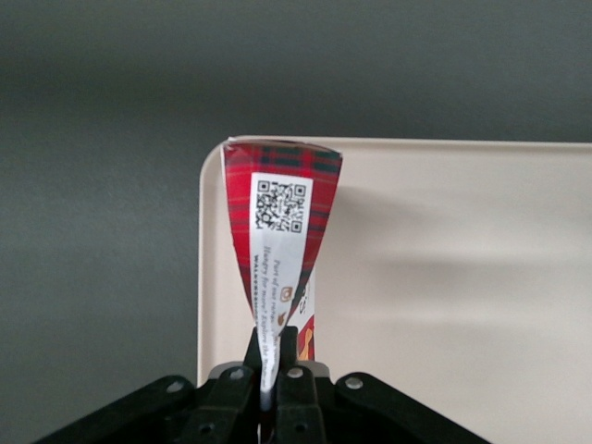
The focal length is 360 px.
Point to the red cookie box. <279, 232>
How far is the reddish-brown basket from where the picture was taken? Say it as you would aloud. Can't see any reddish-brown basket
